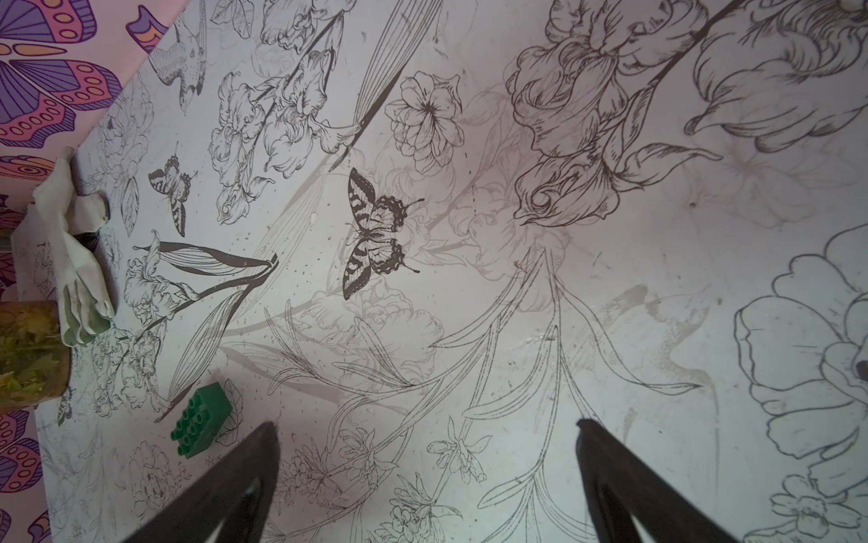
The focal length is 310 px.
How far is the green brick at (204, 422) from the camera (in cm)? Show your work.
Real size ~ 3.6 cm
Opposite edges: (184, 410), (218, 430)
Size in pixels = sqrt((218 - 184)**2 + (430 - 410)**2) = 39 px
Depth = focal length * real size / size in pixels = 310 * 3.6 / 39 = 28.6 cm
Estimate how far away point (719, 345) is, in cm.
14.2
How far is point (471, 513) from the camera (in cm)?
19.5
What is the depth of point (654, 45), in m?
0.150
